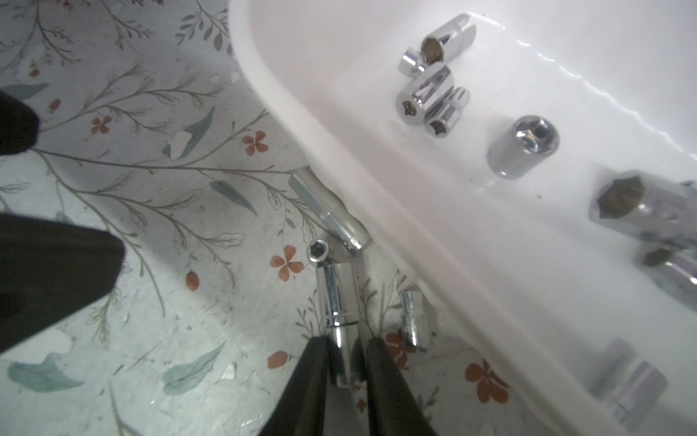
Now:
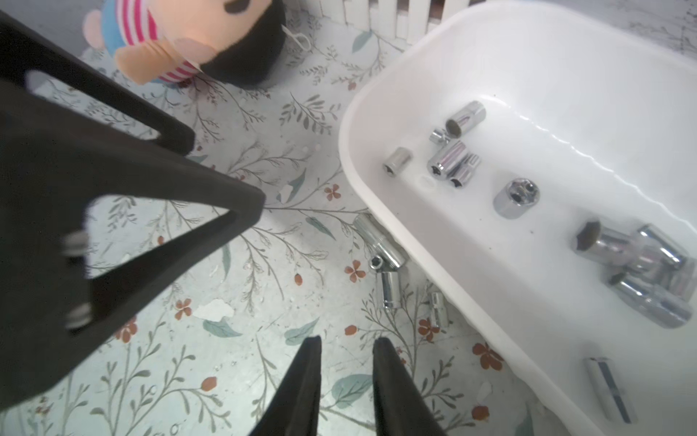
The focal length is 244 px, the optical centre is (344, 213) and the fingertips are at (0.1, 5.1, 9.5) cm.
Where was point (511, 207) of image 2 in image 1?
[513, 161]
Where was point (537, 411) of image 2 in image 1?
out of view
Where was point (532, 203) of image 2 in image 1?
[548, 151]
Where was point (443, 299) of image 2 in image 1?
[422, 300]
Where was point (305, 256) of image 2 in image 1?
[206, 242]
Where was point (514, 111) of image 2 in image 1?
[510, 35]
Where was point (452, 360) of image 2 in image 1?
[436, 394]
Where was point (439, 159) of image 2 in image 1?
[413, 91]
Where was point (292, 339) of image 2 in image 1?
[175, 383]
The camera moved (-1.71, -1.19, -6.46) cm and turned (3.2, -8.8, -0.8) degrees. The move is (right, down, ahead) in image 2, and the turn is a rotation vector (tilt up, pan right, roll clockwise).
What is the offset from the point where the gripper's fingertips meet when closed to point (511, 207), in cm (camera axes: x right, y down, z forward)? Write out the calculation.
Match in image 1: (513, 161)
Lens distortion: small
With the camera's turn undone = (513, 161) rotated by (-3.2, 8.8, 0.8) degrees = (574, 172)
Shift in x = 574 - 511 = 63 px
Pixels from centre = 574 - 344 = 230 px
Depth = (focal length * move right - pixels from centre * move ahead) / shift = (244 * (-1.71) - 230 * (-6.46)) / 63 = (-417.24 - (-1485.8)) / 63 = 1068.56 / 63 = 17.0 cm
Right of the camera = (x - centre x) * depth / focal length = (511 - 344) * 17.0 / 244 = 11.6 cm
Down from the camera = (y - centre y) * depth / focal length = (207 - 213) * 17.0 / 244 = -0.4 cm
From the fingertips = (right, down, depth) - fingertips = (11.6, -0.4, 17.0) - (0.1, 5.1, 9.5) = (11.5, -5.5, 7.5) cm
Between the fingers? no
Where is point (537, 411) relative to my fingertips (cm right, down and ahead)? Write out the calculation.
Match in image 1: out of view, so can't triangulate
Estimated depth ≈ 13.6 cm
Right of the camera ≈ 10.8 cm
Down from the camera ≈ 10.3 cm
From the fingertips = (right, down, depth) - fingertips = (10.8, 10.3, 13.6) - (0.1, 5.1, 9.5) = (10.7, 5.2, 4.1) cm
Between the fingers? no
